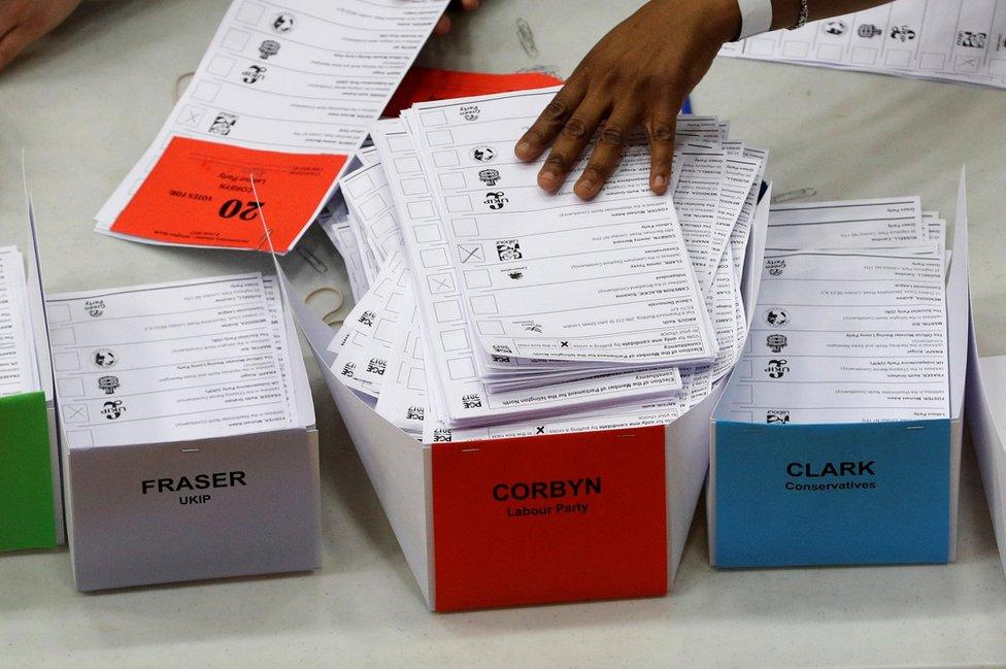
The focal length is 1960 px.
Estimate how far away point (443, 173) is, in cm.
147.2
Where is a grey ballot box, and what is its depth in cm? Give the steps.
Position in the image: (197, 504)
Opposite edges: (67, 535), (316, 473)
Size in the image = sqrt((316 - 67)^2 + (535 - 473)^2) = 257 px
Actual size ≈ 17.1 cm
Depth = focal length * actual size / size in the image = 1960 * 17.1 / 257 = 130.4 cm
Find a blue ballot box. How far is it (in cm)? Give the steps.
Position in the image: (843, 473)
Opposite edges: (716, 566), (964, 387)
Size in the image = sqrt((964 - 716)^2 + (566 - 387)^2) = 306 px
Actual size ≈ 20.4 cm
Depth = focal length * actual size / size in the image = 1960 * 20.4 / 306 = 130.7 cm
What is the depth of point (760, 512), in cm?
131.3
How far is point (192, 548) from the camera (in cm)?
131.6
